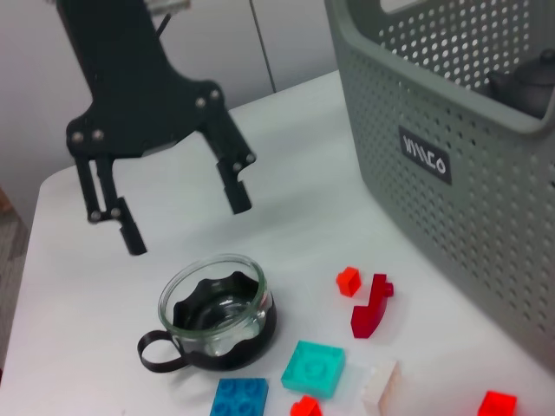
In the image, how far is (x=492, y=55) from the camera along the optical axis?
1.645 ft

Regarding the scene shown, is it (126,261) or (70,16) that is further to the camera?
(126,261)

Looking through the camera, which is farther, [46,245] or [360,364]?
[46,245]

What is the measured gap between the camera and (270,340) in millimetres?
363

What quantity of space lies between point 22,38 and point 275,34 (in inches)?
12.24

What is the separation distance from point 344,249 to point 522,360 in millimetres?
158

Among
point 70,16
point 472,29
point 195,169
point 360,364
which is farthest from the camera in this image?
point 195,169

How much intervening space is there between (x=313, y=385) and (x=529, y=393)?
4.80 inches

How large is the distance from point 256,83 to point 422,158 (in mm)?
457

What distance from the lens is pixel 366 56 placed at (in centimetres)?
33.4

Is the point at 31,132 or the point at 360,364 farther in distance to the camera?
the point at 31,132

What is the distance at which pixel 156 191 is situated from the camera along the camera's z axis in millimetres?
585

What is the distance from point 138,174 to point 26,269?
164 millimetres

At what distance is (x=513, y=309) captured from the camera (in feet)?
0.986

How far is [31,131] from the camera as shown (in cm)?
69.6

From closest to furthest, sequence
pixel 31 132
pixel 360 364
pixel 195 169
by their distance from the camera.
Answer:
pixel 360 364 → pixel 195 169 → pixel 31 132

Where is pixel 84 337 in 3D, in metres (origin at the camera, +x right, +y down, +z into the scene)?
(-0.159, 0.101, 0.426)

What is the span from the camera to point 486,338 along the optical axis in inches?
12.96

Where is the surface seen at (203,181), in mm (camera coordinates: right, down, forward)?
(-87, -33, 574)

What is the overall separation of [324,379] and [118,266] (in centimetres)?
24.9

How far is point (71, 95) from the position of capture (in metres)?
0.684

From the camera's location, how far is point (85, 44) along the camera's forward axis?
0.296 meters

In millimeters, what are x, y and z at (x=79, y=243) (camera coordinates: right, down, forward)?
(-208, 32, 540)
